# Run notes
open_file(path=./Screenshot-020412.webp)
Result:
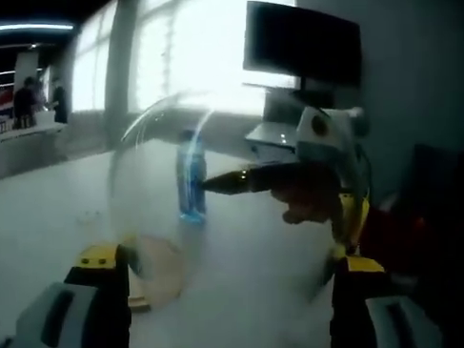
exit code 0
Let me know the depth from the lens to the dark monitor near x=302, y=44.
about 0.75 m
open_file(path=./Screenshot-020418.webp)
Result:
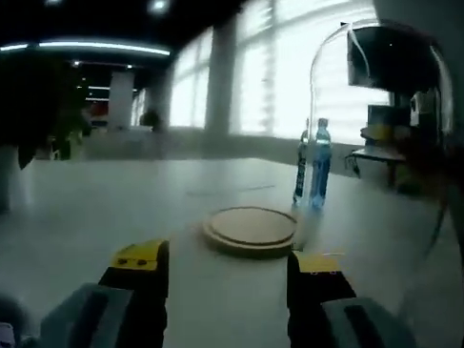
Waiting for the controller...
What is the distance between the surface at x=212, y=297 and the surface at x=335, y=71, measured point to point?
about 1.66 m
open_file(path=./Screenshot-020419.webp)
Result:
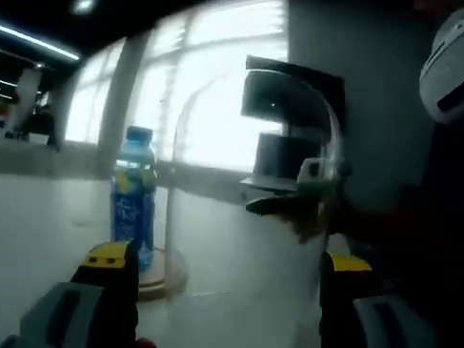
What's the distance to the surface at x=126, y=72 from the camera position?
about 2.20 m
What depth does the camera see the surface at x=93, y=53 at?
about 2.80 m
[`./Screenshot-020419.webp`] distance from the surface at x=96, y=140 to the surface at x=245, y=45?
about 2.25 m
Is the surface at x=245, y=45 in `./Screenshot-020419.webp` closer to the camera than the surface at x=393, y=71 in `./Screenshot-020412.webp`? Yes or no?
no
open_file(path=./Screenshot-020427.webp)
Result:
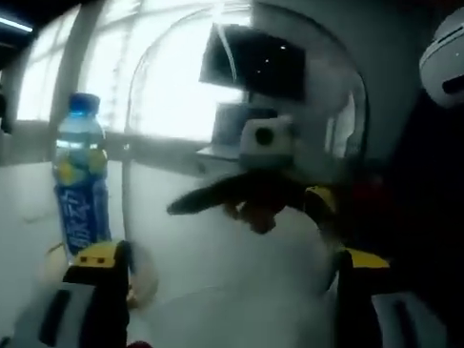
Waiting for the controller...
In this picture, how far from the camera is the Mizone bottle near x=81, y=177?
about 0.16 m
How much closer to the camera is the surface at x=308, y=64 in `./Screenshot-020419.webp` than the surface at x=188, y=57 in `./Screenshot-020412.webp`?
0.23 m
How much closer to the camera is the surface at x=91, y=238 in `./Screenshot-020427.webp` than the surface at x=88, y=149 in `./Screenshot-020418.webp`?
0.68 m
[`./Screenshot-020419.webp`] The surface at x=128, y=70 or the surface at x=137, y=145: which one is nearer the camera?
the surface at x=137, y=145
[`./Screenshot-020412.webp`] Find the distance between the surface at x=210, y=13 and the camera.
about 1.28 m
